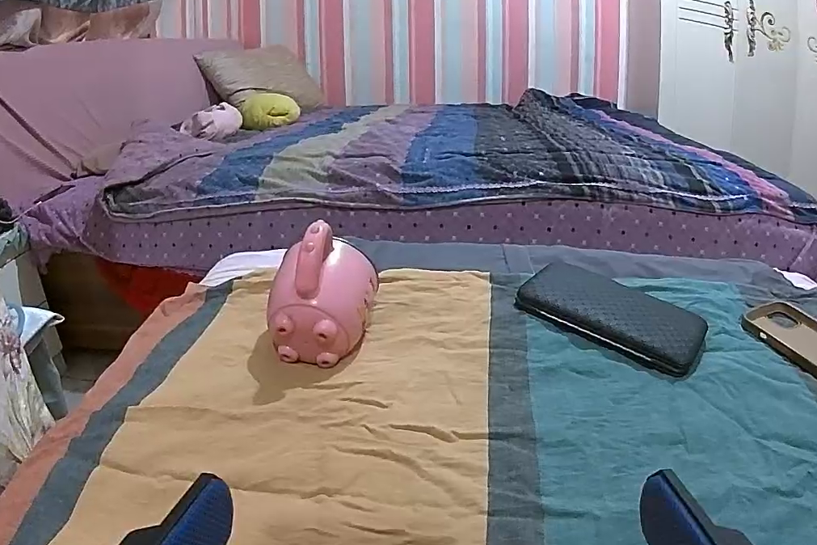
**Question:** If air were blown at the black wallet-like case @ (612, 318) from the photo's middle outward, which way would the black wallet-like case @ (612, 318) be pushed, right or left?
**Answer:** right

**Question:** In the picture, is moving to the black wallet-like case @ (612, 318) from the centre a move towards or away from the right edge?
**Answer:** towards

